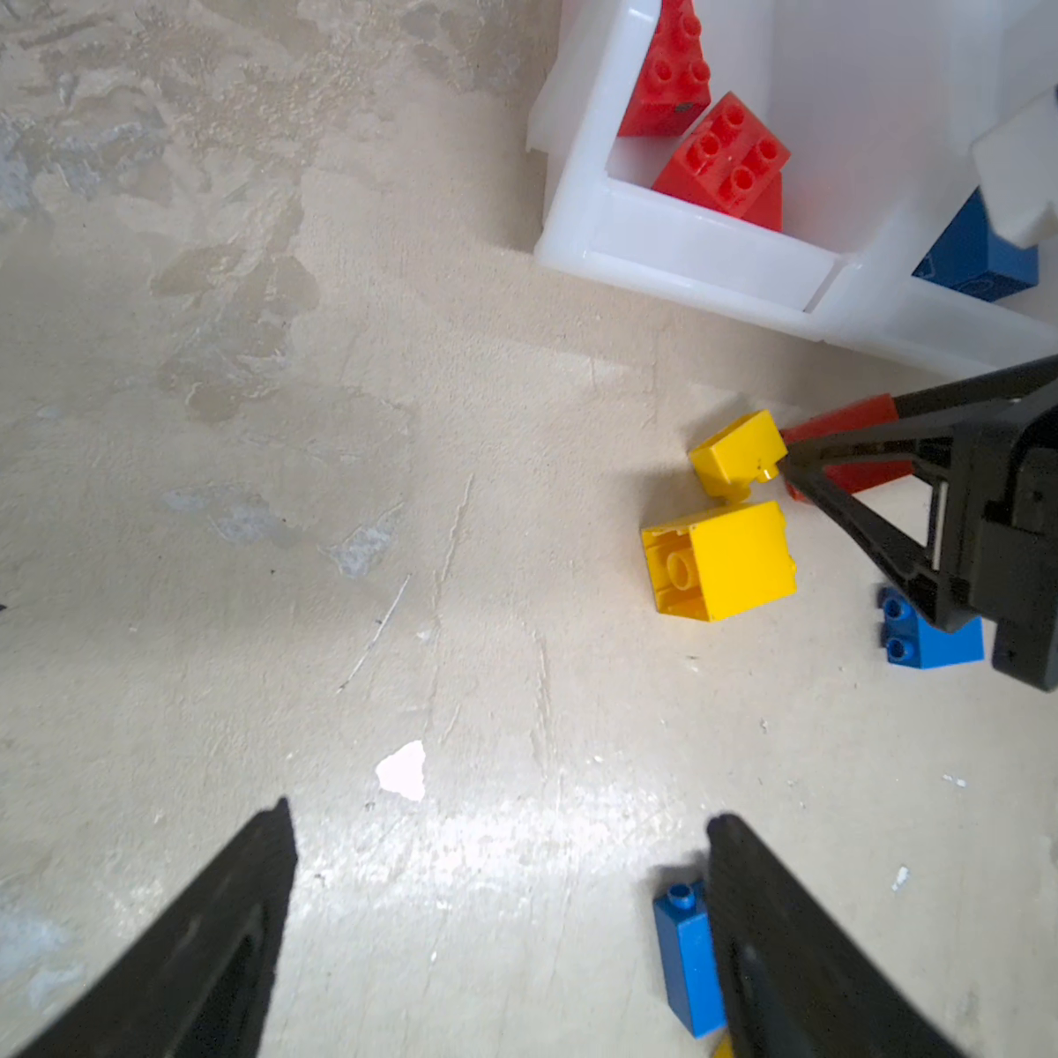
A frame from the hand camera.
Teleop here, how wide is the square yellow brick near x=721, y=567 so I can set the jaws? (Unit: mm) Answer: 34 millimetres
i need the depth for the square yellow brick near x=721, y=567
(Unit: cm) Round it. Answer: 20 centimetres
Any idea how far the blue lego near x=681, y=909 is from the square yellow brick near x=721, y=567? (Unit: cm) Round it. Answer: 12 centimetres
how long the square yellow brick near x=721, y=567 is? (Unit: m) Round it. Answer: 0.05 metres
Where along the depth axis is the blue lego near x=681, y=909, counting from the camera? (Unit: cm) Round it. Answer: 21 centimetres
